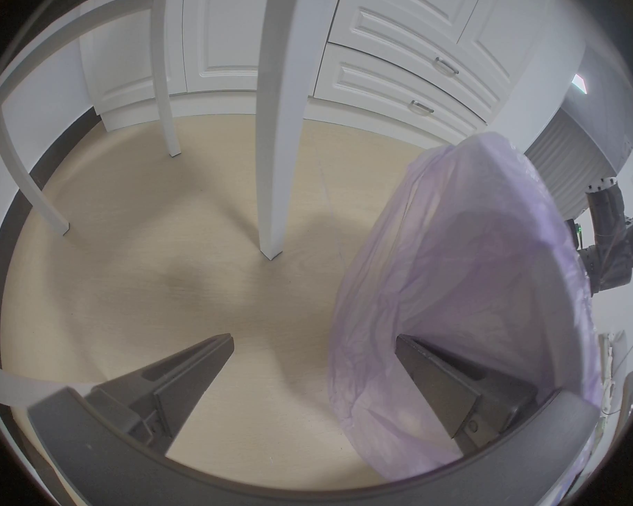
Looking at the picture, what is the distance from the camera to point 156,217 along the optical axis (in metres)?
0.249

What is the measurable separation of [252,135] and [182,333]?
1.613 ft

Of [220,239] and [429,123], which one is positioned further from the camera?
[429,123]

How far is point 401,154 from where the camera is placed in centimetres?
56.8

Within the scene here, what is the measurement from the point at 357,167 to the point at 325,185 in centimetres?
14.0

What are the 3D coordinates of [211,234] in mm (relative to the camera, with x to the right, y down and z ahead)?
(-168, -29, 261)

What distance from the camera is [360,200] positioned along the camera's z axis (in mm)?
382

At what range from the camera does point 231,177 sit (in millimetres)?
330

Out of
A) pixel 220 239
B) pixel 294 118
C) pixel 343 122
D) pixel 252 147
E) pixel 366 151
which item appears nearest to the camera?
pixel 294 118

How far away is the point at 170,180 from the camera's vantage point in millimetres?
294

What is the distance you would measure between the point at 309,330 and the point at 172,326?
0.185 metres

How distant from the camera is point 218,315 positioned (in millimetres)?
210

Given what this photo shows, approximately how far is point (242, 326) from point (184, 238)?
0.170 metres

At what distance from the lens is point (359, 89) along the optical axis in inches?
17.68

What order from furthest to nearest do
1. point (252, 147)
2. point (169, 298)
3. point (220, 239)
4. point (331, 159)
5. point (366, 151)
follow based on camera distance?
point (366, 151) → point (331, 159) → point (252, 147) → point (220, 239) → point (169, 298)

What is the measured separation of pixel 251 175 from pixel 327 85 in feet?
1.351

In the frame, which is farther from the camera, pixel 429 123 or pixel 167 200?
pixel 429 123

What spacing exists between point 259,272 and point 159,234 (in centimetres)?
18.9

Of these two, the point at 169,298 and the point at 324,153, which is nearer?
the point at 169,298

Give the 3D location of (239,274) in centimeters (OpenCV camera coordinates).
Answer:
(-11.0, 3.1, 24.3)

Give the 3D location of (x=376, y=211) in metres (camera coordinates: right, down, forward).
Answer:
(0.132, -0.091, 0.377)

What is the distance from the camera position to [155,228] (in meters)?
0.239

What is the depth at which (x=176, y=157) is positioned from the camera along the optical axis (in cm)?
32.8
